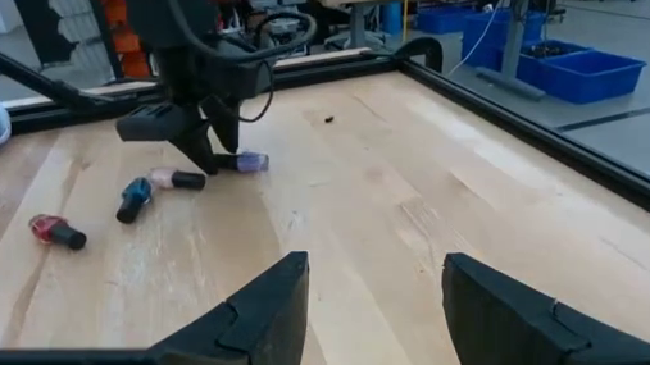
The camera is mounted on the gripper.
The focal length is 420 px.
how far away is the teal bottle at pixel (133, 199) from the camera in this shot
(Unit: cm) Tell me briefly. Close to 39.2 cm.
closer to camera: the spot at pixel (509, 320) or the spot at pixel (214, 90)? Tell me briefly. The spot at pixel (509, 320), it seems.
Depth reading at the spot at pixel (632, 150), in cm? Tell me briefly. Close to 209.8 cm.
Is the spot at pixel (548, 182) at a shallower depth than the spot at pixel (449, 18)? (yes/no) Yes.
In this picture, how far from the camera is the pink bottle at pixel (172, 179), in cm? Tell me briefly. Estimated at 42.4 cm.
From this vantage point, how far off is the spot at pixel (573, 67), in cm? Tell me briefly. About 290.6 cm.
